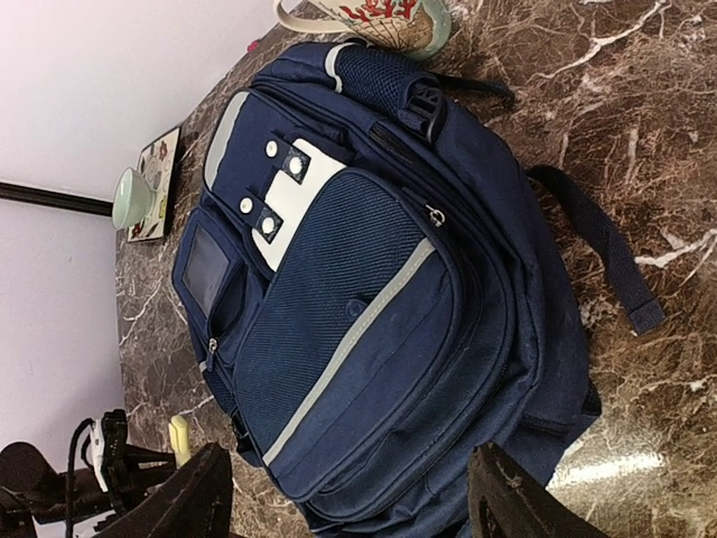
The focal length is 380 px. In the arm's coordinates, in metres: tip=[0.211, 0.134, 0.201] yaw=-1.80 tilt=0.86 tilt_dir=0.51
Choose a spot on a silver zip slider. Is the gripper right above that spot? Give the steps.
Silver zip slider: at (437, 215)
Where the gripper would land: (484, 397)
Gap right in the image ≈ -0.024 m
Gap up in the image ≈ 0.097 m
Image right, in the arm's axes = (cos(yaw), sin(yaw)) = (cos(-1.80), sin(-1.80)) = (-0.227, -0.974)
Image up, in the arm's axes = (-sin(yaw), cos(yaw)) = (0.974, -0.227)
Move = gap right × image right + gap up × image up = -0.024 × (-0.227, -0.974) + 0.097 × (0.974, -0.227) = (0.100, 0.001) m
Target = tip + move = (0.211, 0.134) + (0.100, 0.001) = (0.311, 0.135) m
Length of the move = √(0.100² + 0.001²) = 0.100 m
Lined up (within 0.02 m)? 0.100 ≥ 0.02, so no
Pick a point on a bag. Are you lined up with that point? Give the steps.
Bag: at (372, 285)
Where the gripper would land: (484, 397)
Gap right in the image ≈ -0.066 m
Gap up in the image ≈ 0.062 m
Image right, in the arm's axes = (cos(yaw), sin(yaw)) = (cos(-1.80), sin(-1.80)) = (-0.227, -0.974)
Image up, in the arm's axes = (-sin(yaw), cos(yaw)) = (0.974, -0.227)
Move = gap right × image right + gap up × image up = -0.066 × (-0.227, -0.974) + 0.062 × (0.974, -0.227) = (0.075, 0.050) m
Target = tip + move = (0.211, 0.134) + (0.075, 0.050) = (0.286, 0.184) m
Length of the move = √(0.075² + 0.050²) = 0.090 m
Lined up (within 0.02 m)? 0.090 ≥ 0.02, so no
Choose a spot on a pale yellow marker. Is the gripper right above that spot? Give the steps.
Pale yellow marker: at (177, 425)
Where the gripper would land: (484, 397)
Gap right in the image ≈ -0.324 m
Gap up in the image ≈ -0.073 m
Image right, in the arm's axes = (cos(yaw), sin(yaw)) = (cos(-1.80), sin(-1.80)) = (-0.227, -0.974)
Image up, in the arm's axes = (-sin(yaw), cos(yaw)) = (0.974, -0.227)
Move = gap right × image right + gap up × image up = -0.324 × (-0.227, -0.974) + (-0.073) × (0.974, -0.227) = (0.002, 0.332) m
Target = tip + move = (0.211, 0.134) + (0.002, 0.332) = (0.213, 0.466) m
Length of the move = √(0.002² + 0.332²) = 0.332 m
Lined up (within 0.02 m)? 0.332 ≥ 0.02, so no
